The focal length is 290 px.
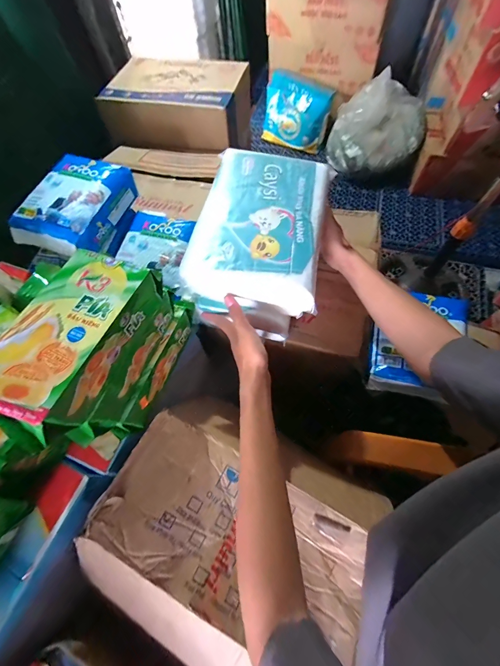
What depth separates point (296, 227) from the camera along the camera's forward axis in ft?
1.474

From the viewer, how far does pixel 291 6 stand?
1382 millimetres

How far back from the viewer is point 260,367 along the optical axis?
41.7cm

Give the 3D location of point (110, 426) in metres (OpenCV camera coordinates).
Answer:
(-0.190, 0.128, 0.390)

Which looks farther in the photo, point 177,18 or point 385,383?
point 177,18

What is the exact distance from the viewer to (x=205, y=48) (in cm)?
168.3

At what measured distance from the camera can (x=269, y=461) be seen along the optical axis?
37.1 centimetres

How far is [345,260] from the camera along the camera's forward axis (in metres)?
0.567

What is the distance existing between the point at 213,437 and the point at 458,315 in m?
0.530

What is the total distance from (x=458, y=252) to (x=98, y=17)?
5.509 ft

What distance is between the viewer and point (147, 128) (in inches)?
35.68

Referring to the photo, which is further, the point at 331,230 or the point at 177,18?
the point at 177,18

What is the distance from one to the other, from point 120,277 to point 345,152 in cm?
154.5

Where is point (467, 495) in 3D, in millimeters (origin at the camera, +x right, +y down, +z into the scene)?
(236, 175, 310)

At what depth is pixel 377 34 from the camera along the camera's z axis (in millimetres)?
1336

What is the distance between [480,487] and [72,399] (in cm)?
44.4

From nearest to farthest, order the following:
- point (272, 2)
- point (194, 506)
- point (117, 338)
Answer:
1. point (117, 338)
2. point (194, 506)
3. point (272, 2)

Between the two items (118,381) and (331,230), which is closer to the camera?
(118,381)

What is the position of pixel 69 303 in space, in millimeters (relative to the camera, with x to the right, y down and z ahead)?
(-214, -35, 340)

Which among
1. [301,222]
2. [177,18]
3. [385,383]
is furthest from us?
[177,18]

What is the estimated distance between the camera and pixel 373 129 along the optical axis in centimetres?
143.5

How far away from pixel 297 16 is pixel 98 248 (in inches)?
66.90

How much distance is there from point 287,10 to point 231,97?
1070mm
